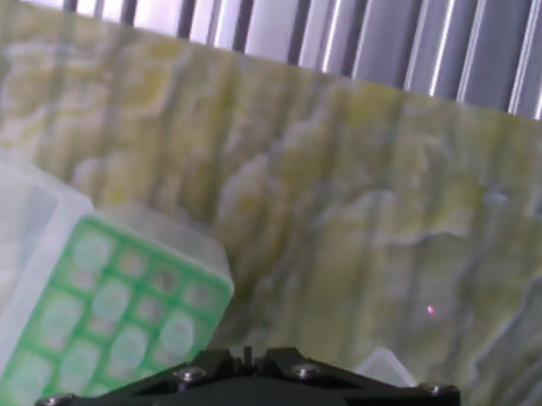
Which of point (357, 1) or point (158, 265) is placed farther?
point (357, 1)

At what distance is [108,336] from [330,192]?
0.20 m

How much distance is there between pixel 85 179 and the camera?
0.42m

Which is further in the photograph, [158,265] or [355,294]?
[355,294]

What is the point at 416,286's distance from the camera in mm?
447

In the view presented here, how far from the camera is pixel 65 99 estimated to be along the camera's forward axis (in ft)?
1.36

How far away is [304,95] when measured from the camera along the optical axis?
42.7 centimetres

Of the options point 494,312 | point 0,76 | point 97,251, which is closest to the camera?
point 97,251

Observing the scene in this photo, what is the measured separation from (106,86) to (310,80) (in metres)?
0.14

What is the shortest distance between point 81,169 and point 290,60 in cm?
16.8

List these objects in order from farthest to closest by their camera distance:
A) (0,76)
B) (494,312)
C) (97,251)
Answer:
(494,312), (0,76), (97,251)

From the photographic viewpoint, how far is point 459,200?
443 mm

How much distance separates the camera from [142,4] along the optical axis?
0.41 metres

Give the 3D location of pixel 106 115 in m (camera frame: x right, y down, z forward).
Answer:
(-0.116, -0.062, 0.418)

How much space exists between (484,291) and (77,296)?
0.981 ft

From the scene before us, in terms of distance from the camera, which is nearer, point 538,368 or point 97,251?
point 97,251

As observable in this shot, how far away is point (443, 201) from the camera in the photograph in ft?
1.45

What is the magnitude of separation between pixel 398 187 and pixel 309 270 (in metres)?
0.09

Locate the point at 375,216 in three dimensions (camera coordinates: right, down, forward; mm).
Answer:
(77, 10, 440)

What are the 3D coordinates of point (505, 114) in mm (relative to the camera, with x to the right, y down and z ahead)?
(170, -65, 439)

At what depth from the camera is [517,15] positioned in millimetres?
437

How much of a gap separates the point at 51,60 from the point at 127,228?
0.591 feet

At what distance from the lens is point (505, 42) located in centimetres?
43.8
